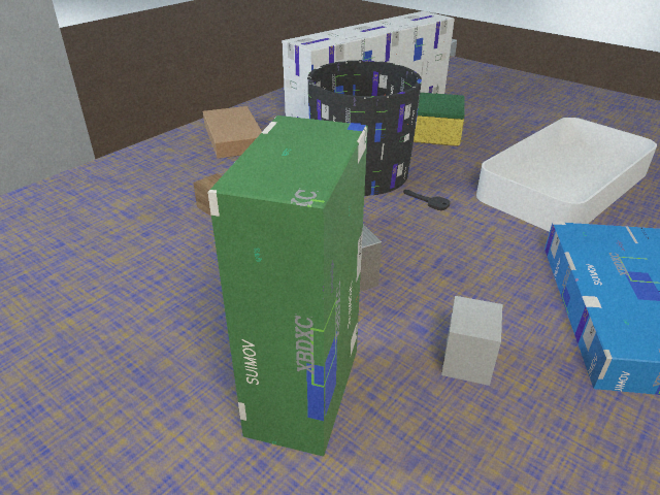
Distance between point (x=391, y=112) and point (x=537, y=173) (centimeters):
19.5 centimeters
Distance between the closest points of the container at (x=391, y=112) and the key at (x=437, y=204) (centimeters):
0.9 centimeters
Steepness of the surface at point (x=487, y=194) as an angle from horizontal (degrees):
90°
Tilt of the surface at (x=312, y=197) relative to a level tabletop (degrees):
0°
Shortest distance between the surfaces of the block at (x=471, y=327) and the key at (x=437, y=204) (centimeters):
17.5 centimeters
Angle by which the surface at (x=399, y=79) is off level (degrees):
89°
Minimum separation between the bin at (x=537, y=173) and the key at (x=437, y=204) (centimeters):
3.2 centimeters
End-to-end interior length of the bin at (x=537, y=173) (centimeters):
18.9 centimeters
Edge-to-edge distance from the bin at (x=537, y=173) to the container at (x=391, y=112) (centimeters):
7.2 centimeters
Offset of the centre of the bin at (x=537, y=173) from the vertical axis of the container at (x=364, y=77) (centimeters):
21.7 centimeters
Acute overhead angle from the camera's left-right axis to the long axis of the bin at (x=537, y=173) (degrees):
44°
